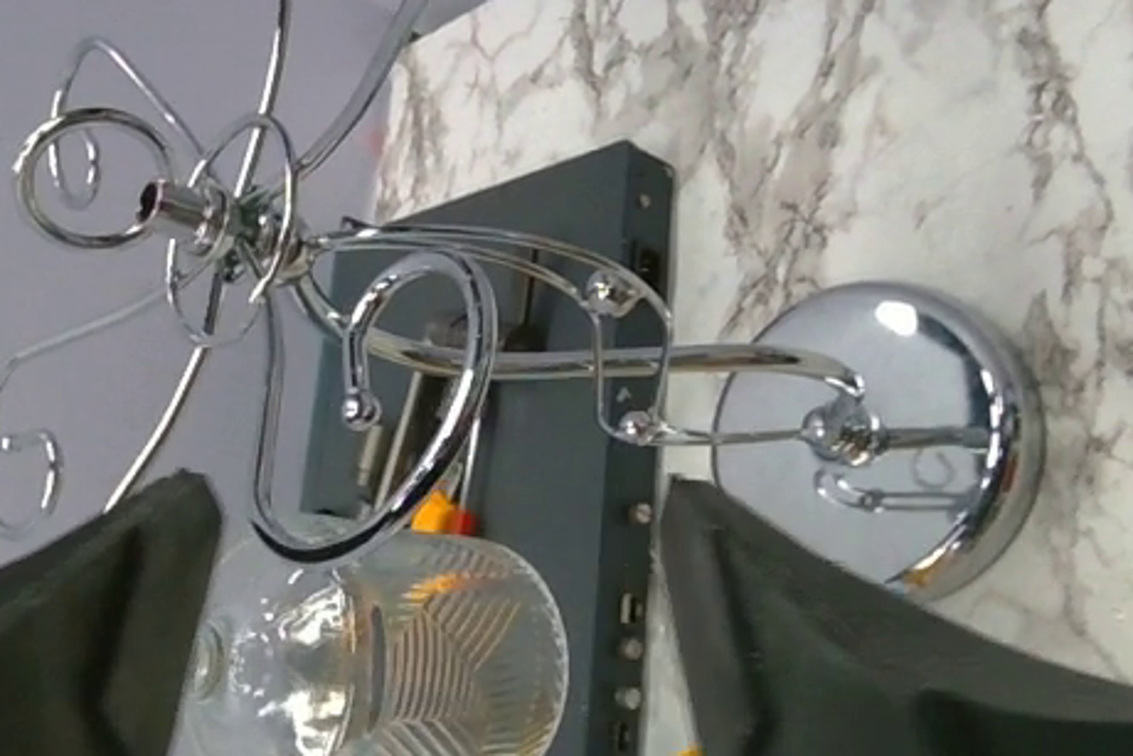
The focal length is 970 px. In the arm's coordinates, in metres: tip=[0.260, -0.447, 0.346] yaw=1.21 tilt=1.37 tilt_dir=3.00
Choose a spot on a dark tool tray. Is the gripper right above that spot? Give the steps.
Dark tool tray: pixel (560, 483)
Where the gripper would land: (1101, 666)
Error right in the image ≈ -0.222 m
Error up in the image ≈ 0.111 m
Image right, in the arm's axes = (cos(yaw), sin(yaw)) = (cos(1.21), sin(1.21)) = (0.353, 0.936)
Image up, in the arm's axes = (-sin(yaw), cos(yaw)) = (-0.936, 0.353)
Move = error right * image right + error up * image up = -0.222 * (0.353, 0.936) + 0.111 * (-0.936, 0.353) = (-0.182, -0.169) m
Goal = tip + move = (0.260, -0.447) + (-0.182, -0.169) = (0.078, -0.616) m
Length of the move = sqrt((-0.182)^2 + (-0.169)^2) = 0.248 m
Lined up (within 0.02 m)? 0.248 >= 0.02, so no
